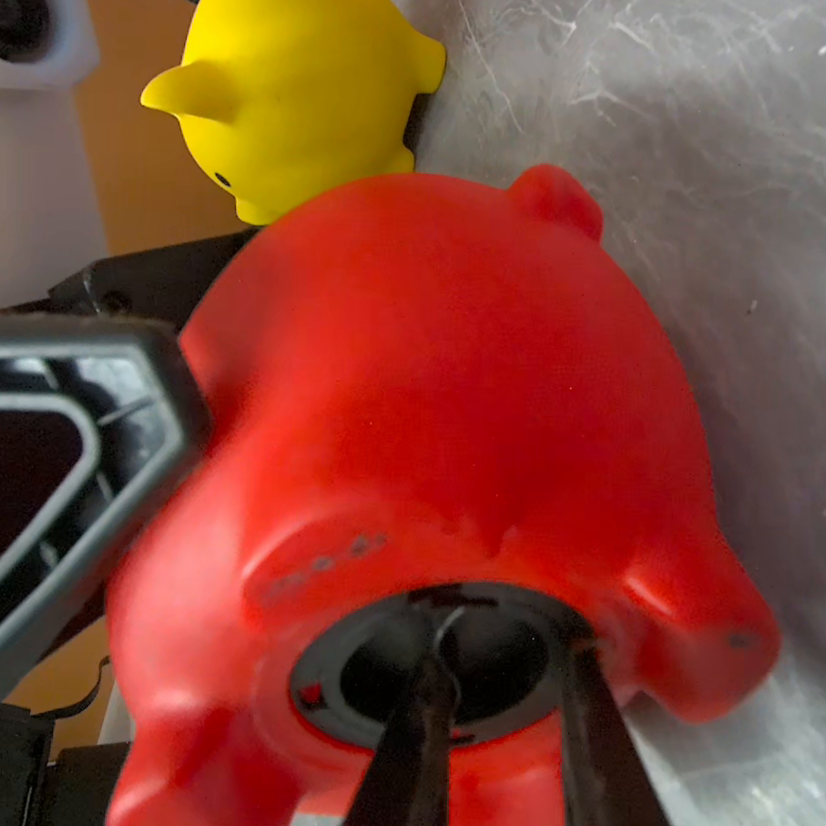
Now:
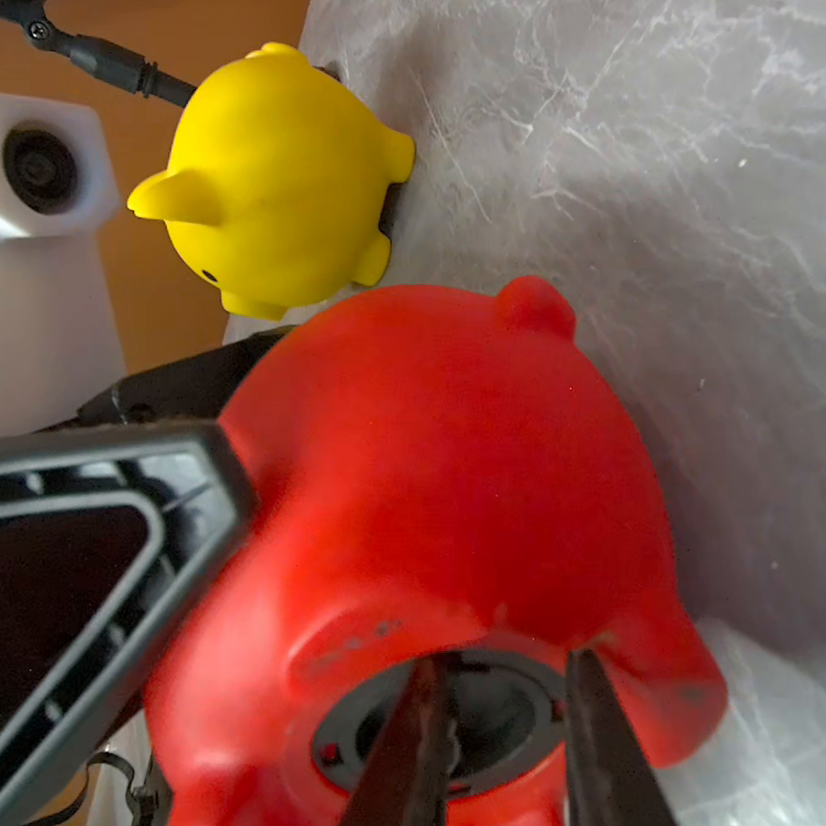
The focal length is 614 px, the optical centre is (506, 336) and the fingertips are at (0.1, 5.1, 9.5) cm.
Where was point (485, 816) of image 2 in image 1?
[491, 768]
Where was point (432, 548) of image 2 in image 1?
[421, 458]
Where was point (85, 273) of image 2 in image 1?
[59, 137]
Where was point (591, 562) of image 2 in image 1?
[613, 487]
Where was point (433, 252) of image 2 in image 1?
[459, 165]
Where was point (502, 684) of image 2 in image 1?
[509, 620]
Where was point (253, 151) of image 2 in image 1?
[267, 36]
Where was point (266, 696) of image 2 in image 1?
[229, 628]
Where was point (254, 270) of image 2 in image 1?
[266, 169]
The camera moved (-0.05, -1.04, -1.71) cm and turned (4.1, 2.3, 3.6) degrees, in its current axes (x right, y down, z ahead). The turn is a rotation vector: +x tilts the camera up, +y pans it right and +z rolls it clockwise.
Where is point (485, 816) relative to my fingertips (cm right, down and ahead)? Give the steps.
In image 1: (491, 768)
Lens distortion: small, but non-square pixels can throw off triangulation
Depth by eye ≈ 11.1 cm
Right of the camera ≈ -0.4 cm
Down from the camera ≈ 8.1 cm
From the fingertips = (right, down, depth) − fingertips = (-0.4, 8.1, 11.1) − (0.1, 5.1, 9.5) = (-0.5, 3.0, 1.6) cm
If I closed now, would that point be between the fingertips? no
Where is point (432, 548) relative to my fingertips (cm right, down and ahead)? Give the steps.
In image 1: (421, 458)
Lens distortion: small, but non-square pixels can throw off triangulation
Depth by eye ≈ 8.5 cm
Right of the camera ≈ -1.0 cm
Down from the camera ≈ 2.7 cm
From the fingertips = (right, down, depth) − fingertips = (-1.0, 2.7, 8.5) − (0.1, 5.1, 9.5) = (-1.1, -2.4, -1.0) cm
If I closed now, would that point be between the fingertips? no
